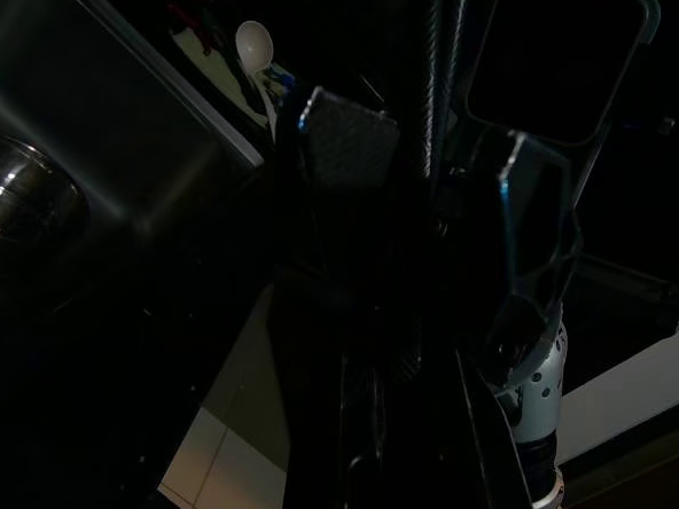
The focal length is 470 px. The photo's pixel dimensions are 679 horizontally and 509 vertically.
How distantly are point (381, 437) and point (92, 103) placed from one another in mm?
627

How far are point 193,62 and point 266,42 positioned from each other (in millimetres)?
192

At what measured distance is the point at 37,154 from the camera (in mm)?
499

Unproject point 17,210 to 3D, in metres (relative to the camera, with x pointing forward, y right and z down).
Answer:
(0.483, -0.331, -0.046)

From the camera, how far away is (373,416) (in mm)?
75

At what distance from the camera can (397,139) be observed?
79 millimetres

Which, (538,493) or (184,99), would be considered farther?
(184,99)

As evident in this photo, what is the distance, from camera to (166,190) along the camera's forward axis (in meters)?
0.612

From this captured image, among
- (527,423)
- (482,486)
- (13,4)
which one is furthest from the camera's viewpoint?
(13,4)

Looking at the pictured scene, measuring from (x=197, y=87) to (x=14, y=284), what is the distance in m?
0.323

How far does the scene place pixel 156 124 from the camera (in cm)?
58.7

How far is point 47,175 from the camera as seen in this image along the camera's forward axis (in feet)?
1.650

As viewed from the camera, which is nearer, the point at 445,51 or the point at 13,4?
the point at 445,51

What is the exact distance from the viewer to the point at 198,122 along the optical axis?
0.593 metres

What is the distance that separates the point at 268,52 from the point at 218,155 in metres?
0.264

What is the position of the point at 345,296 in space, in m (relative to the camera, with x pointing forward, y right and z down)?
(0.086, 0.001, 0.008)

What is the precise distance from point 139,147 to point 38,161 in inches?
4.81

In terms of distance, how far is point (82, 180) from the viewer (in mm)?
598

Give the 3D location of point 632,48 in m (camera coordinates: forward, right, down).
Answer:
(0.132, 0.086, -0.060)

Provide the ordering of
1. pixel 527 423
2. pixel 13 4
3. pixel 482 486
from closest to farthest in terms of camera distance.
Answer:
pixel 482 486, pixel 527 423, pixel 13 4

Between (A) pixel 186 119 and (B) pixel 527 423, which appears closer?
(B) pixel 527 423

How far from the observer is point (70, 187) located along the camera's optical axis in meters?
0.526

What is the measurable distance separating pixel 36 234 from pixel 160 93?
219 millimetres
